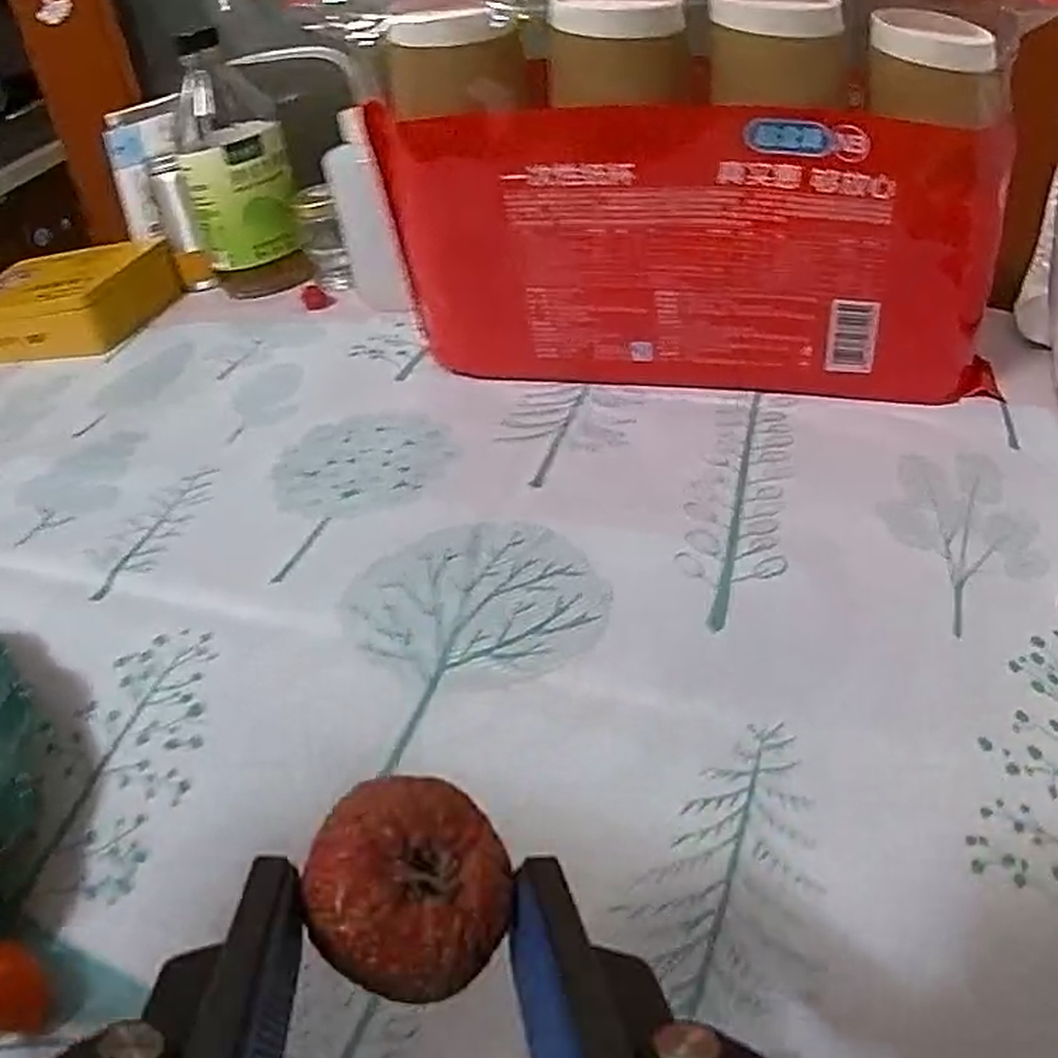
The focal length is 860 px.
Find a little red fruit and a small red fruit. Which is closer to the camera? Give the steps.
Little red fruit: at (403, 867), depth ≈ 10.9 cm
Small red fruit: at (4, 993), depth ≈ 21.5 cm
Comparison: 10.9 < 21.5
Answer: little red fruit
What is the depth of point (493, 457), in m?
0.374
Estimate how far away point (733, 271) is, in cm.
32.5
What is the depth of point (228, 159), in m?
0.487
